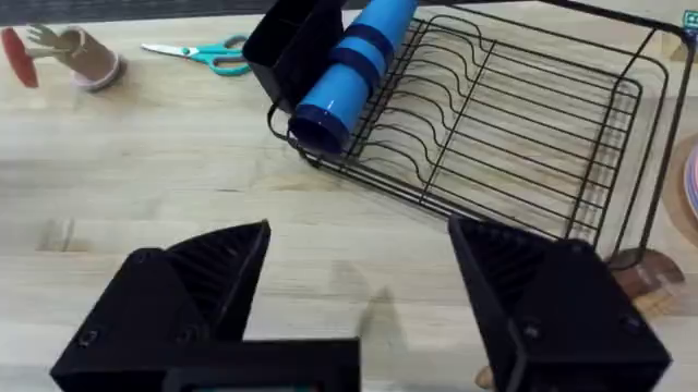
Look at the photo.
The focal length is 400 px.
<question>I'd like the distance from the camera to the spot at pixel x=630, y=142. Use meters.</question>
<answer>0.493 meters</answer>
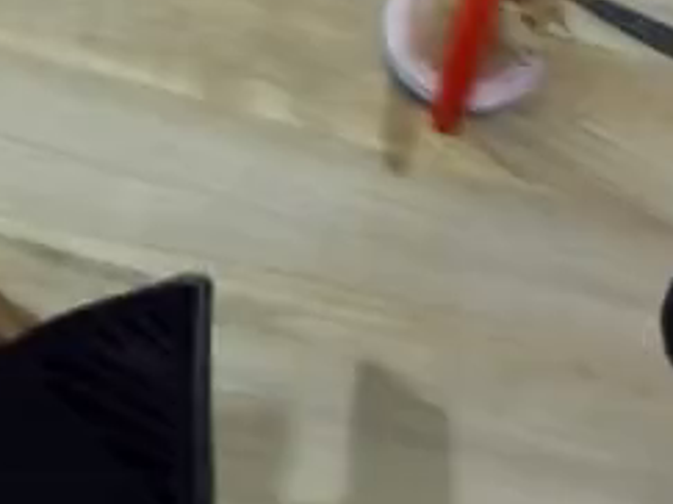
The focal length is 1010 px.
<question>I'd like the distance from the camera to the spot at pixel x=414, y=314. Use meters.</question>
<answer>0.495 meters</answer>
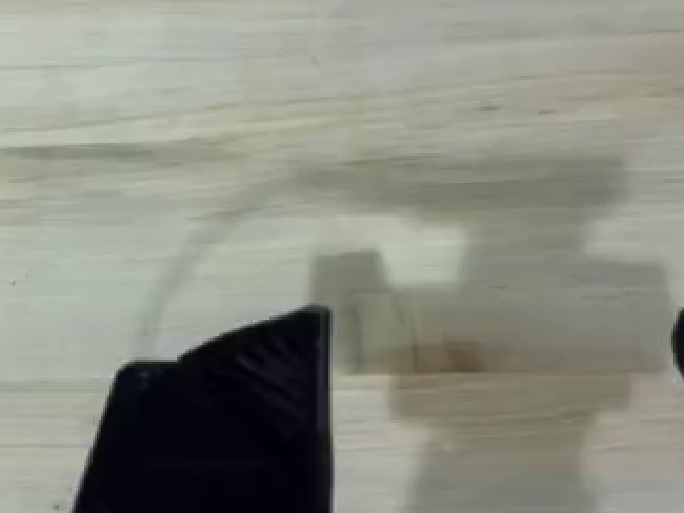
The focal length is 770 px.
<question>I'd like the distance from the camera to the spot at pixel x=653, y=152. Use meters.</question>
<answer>0.426 meters</answer>
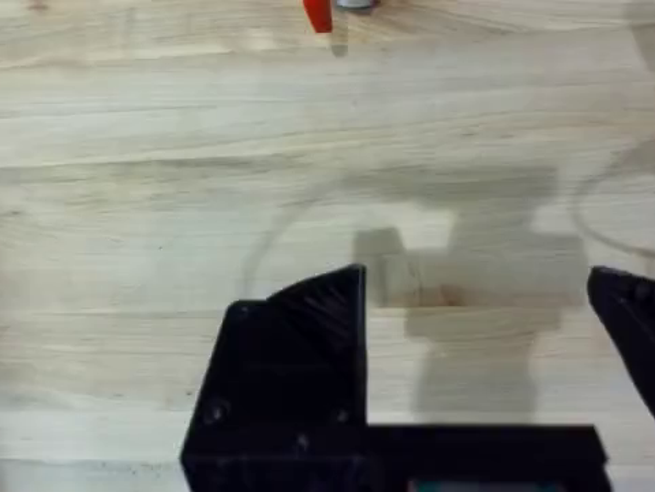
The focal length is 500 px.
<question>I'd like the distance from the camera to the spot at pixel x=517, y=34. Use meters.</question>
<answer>0.414 meters</answer>
